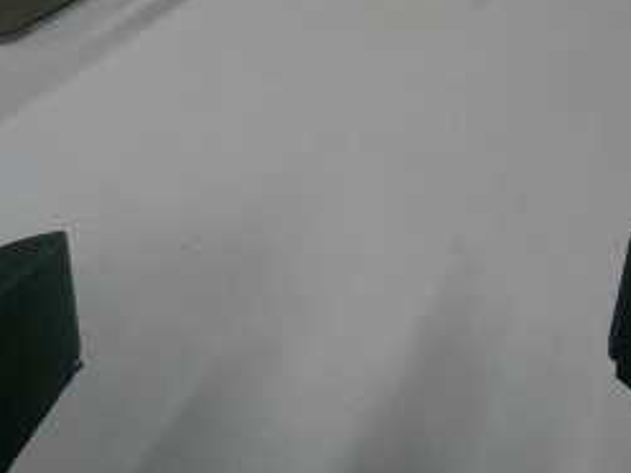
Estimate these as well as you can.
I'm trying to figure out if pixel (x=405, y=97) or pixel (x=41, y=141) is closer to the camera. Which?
Pixel (x=41, y=141).

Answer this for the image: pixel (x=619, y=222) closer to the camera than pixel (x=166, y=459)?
No.

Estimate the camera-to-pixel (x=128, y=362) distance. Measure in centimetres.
~12.9 centimetres.

